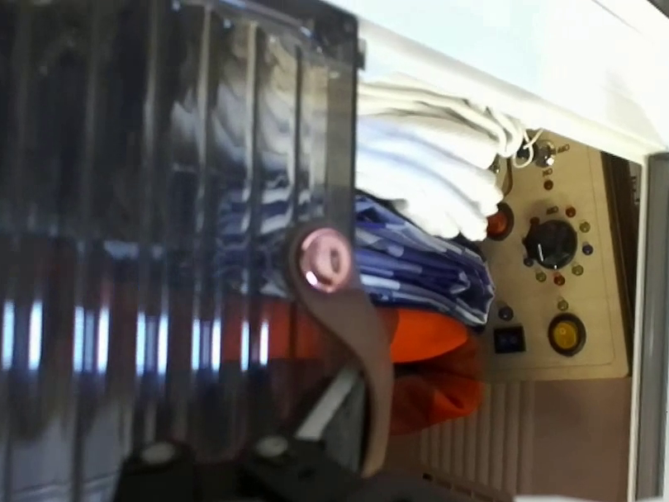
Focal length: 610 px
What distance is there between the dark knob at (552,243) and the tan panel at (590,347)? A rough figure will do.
approx 62 mm

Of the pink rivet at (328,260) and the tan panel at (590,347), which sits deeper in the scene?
The tan panel lies farther out.

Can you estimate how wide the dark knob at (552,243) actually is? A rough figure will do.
Around 30 mm across.

